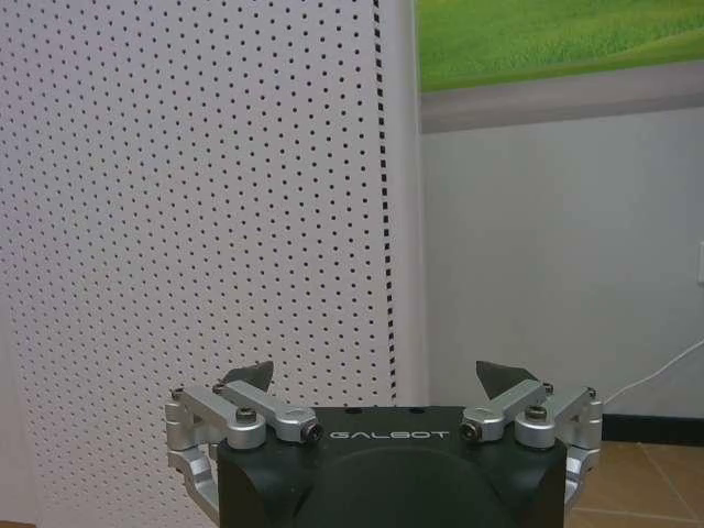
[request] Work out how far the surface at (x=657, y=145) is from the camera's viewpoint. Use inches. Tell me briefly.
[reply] From the viewpoint of this photo, the surface at (x=657, y=145) is 32.8in away.
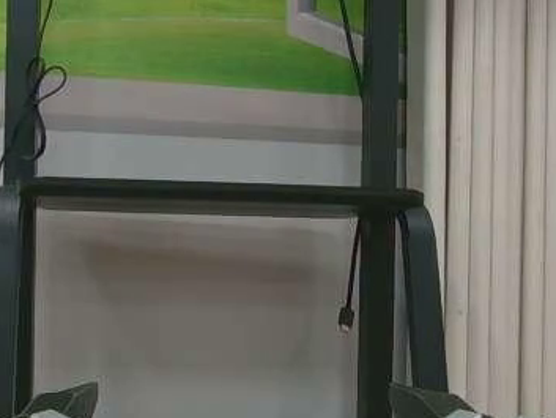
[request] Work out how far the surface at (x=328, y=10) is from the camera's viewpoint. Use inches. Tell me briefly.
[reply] From the viewpoint of this photo, the surface at (x=328, y=10) is 42.6in away.
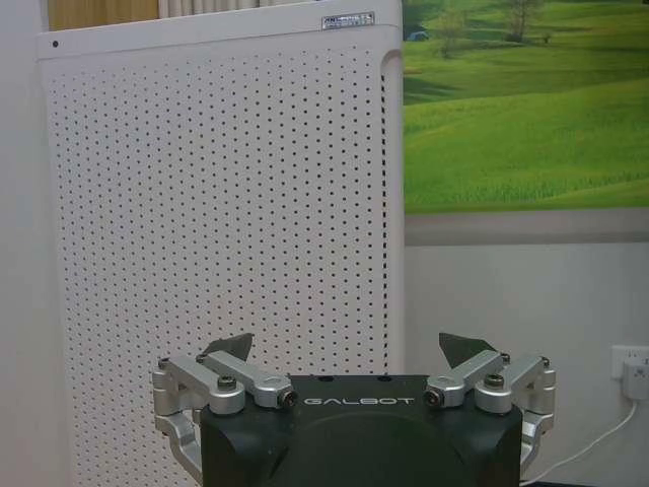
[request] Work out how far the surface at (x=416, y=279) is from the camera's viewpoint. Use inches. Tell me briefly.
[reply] From the viewpoint of this photo, the surface at (x=416, y=279) is 41.9in away.
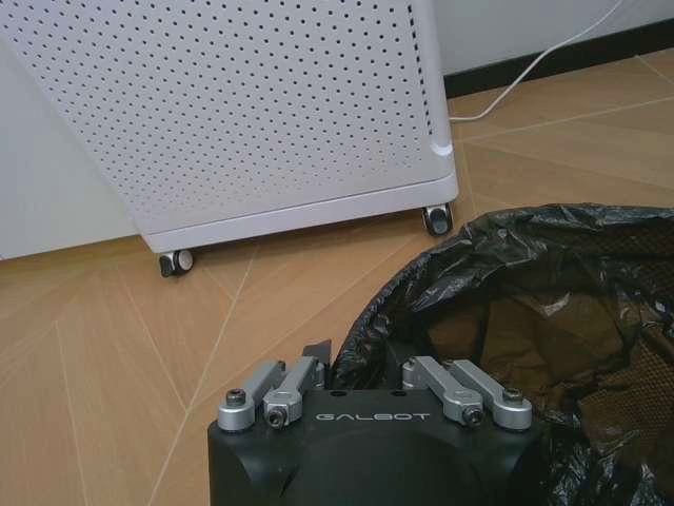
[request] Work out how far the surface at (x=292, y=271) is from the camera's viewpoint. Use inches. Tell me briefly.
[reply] From the viewpoint of this photo, the surface at (x=292, y=271) is 28.2in away.
